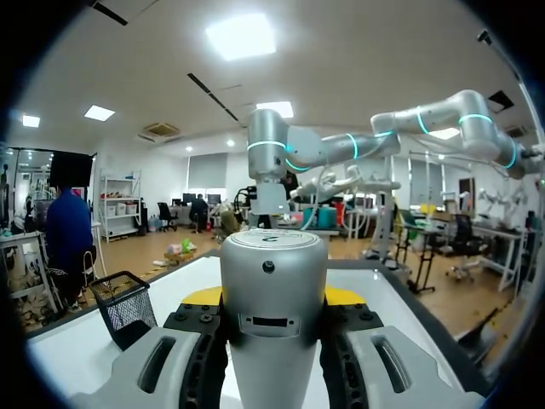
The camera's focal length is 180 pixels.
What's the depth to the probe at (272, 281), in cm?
around 6.8 centimeters

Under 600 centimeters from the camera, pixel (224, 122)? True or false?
true

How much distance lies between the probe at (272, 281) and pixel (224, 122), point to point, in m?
around 4.047 meters

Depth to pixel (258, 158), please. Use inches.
around 16.5 inches

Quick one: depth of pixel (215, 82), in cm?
around 197.0 centimeters

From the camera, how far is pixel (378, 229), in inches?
around 74.7 inches

